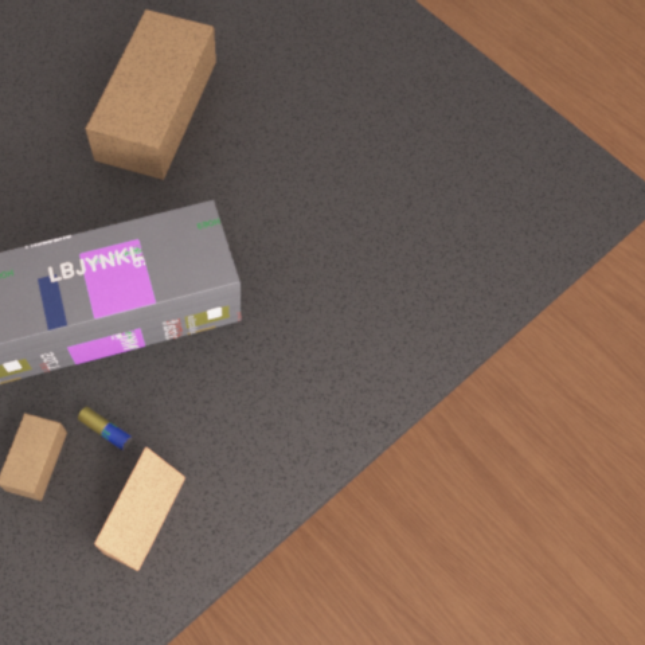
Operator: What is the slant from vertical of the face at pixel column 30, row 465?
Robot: 90°
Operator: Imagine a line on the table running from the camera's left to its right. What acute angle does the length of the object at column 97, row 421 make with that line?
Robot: 32°
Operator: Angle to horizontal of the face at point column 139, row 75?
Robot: 0°
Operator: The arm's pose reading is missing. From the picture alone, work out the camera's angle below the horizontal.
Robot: 65°
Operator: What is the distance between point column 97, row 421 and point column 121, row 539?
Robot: 4 in
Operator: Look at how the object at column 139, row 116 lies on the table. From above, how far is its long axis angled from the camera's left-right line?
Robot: 74°
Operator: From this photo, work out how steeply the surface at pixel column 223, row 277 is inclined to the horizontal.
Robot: 1°
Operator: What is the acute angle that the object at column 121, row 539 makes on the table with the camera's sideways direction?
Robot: 67°
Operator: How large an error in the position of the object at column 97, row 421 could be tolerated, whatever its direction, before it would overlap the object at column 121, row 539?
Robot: 1 in
